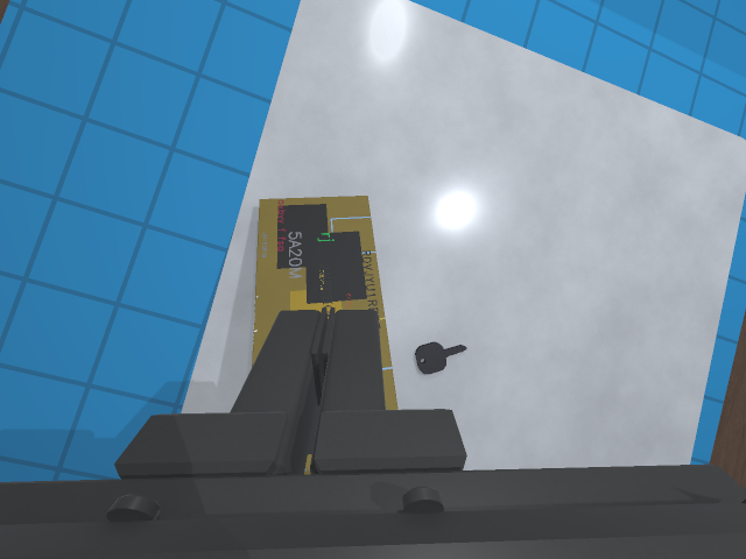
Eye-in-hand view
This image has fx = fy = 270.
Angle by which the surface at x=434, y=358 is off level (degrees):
0
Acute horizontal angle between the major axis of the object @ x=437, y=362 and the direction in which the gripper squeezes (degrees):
13
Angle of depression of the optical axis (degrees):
82
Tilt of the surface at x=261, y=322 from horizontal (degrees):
22
